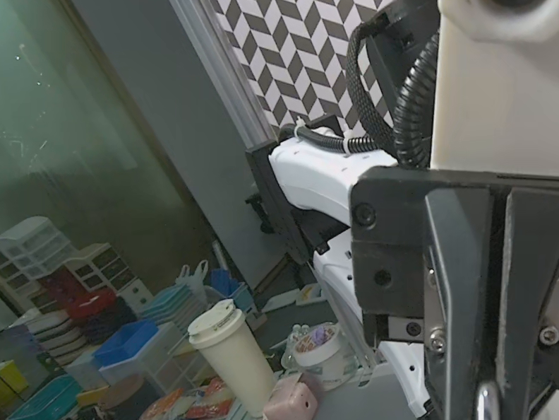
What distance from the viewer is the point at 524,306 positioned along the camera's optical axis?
0.097m

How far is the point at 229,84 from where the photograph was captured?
775 mm

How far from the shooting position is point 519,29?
4.45 inches

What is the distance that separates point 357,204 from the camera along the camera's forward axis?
15.2 centimetres

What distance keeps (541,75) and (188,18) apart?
2.272 ft

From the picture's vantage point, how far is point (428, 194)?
0.131m

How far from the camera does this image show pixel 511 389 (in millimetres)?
87

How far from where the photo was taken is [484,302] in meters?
0.103

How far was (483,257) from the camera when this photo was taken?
109 millimetres

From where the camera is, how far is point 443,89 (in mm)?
140

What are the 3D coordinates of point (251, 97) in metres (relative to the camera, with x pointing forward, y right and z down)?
(0.783, -0.028, -0.147)

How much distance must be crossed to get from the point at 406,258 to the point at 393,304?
0.017 metres

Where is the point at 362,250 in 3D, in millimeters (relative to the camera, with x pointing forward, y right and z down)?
(157, 26, 12)

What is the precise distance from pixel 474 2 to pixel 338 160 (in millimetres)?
281

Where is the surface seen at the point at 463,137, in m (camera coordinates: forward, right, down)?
(0.143, 0.056, -0.023)
